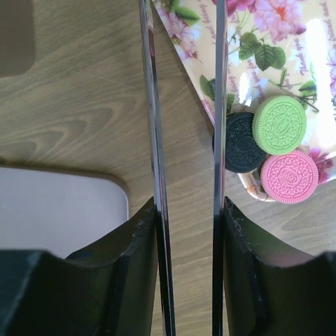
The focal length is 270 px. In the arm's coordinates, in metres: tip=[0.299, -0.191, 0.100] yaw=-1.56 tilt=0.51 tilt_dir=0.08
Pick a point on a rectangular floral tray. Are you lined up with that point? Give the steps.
Rectangular floral tray: at (317, 42)
Spot straight below the gripper: (195, 152)
Offset right in the picture ≈ 0.087 m
Offset up in the picture ≈ 0.085 m
Picture right, in the arm's axes = (cos(yaw), sin(yaw)) = (cos(-1.56), sin(-1.56)) = (0.011, -1.000)
Picture up, in the arm's axes = (-sin(yaw), cos(yaw)) = (1.000, 0.011)
Move = offset right × picture right + offset up × picture up = 0.087 × (0.011, -1.000) + 0.085 × (1.000, 0.011) = (0.086, -0.086) m
Goal = tip + move = (0.299, -0.191) + (0.086, -0.086) = (0.385, -0.277) m
Length of the move = √(0.086² + (-0.086)²) = 0.122 m
Lined up (within 0.02 m)? 0.122 ≥ 0.02, so no
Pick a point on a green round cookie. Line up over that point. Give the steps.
Green round cookie: at (280, 124)
Spot straight below the gripper: (195, 152)
Offset right in the picture ≈ 0.063 m
Offset up in the picture ≈ 0.028 m
Picture right, in the arm's axes = (cos(yaw), sin(yaw)) = (cos(-1.56), sin(-1.56)) = (0.011, -1.000)
Picture up, in the arm's axes = (-sin(yaw), cos(yaw)) = (1.000, 0.011)
Move = offset right × picture right + offset up × picture up = 0.063 × (0.011, -1.000) + 0.028 × (1.000, 0.011) = (0.029, -0.063) m
Goal = tip + move = (0.299, -0.191) + (0.029, -0.063) = (0.328, -0.254) m
Length of the move = √(0.029² + (-0.063)²) = 0.069 m
Lined up before moving (within 0.02 m)? 0.069 ≥ 0.02, so no
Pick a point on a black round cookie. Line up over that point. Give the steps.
Black round cookie: at (241, 142)
Spot straight below the gripper: (195, 152)
Offset right in the picture ≈ 0.034 m
Offset up in the picture ≈ 0.017 m
Picture right, in the arm's axes = (cos(yaw), sin(yaw)) = (cos(-1.56), sin(-1.56)) = (0.011, -1.000)
Picture up, in the arm's axes = (-sin(yaw), cos(yaw)) = (1.000, 0.011)
Move = offset right × picture right + offset up × picture up = 0.034 × (0.011, -1.000) + 0.017 × (1.000, 0.011) = (0.017, -0.034) m
Goal = tip + move = (0.299, -0.191) + (0.017, -0.034) = (0.316, -0.225) m
Length of the move = √(0.017² + (-0.034)²) = 0.038 m
Lined up before moving (within 0.02 m)? 0.038 ≥ 0.02, so no
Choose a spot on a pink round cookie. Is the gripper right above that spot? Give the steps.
Pink round cookie: at (289, 176)
Spot straight below the gripper: (195, 152)
Offset right in the picture ≈ 0.076 m
Offset up in the picture ≈ -0.014 m
Picture right, in the arm's axes = (cos(yaw), sin(yaw)) = (cos(-1.56), sin(-1.56)) = (0.011, -1.000)
Picture up, in the arm's axes = (-sin(yaw), cos(yaw)) = (1.000, 0.011)
Move = offset right × picture right + offset up × picture up = 0.076 × (0.011, -1.000) + (-0.014) × (1.000, 0.011) = (-0.013, -0.076) m
Goal = tip + move = (0.299, -0.191) + (-0.013, -0.076) = (0.286, -0.267) m
Length of the move = √((-0.013)² + (-0.076)²) = 0.077 m
Lined up (within 0.02 m)? 0.077 ≥ 0.02, so no
